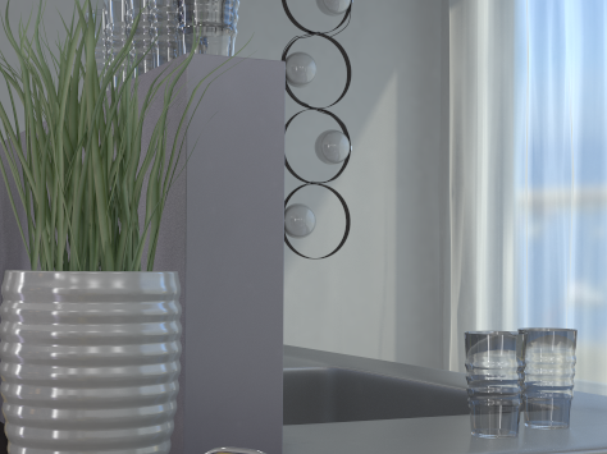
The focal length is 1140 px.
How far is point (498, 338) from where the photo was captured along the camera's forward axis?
128 centimetres

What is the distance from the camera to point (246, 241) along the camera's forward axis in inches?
41.8

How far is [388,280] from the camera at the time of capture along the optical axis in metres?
6.05

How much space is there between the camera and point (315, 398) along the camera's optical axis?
7.24 feet

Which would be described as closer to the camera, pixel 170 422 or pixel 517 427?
pixel 170 422

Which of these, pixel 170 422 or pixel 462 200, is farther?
pixel 462 200

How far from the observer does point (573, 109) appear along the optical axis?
5.07 meters

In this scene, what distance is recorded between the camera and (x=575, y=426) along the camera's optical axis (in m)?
1.39

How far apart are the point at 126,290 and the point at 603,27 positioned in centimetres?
443

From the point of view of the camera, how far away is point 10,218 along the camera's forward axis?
1.74 meters

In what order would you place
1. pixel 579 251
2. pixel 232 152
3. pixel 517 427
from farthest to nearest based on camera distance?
pixel 579 251
pixel 517 427
pixel 232 152

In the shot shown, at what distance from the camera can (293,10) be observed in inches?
230

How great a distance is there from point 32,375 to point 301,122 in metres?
5.02

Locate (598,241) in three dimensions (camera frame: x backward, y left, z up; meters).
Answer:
(-4.94, -1.28, -0.06)

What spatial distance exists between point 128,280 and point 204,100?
0.23 m

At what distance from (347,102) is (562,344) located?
184 inches

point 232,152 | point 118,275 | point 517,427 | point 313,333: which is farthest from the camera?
point 313,333

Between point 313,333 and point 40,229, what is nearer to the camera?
point 40,229

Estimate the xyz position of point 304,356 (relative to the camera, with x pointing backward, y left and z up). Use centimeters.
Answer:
(-242, 0, -28)

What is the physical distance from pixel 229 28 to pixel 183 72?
99mm

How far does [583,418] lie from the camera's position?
1460 millimetres

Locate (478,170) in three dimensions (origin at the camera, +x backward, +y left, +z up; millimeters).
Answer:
(-5789, -886, 285)

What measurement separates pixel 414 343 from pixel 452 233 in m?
0.66
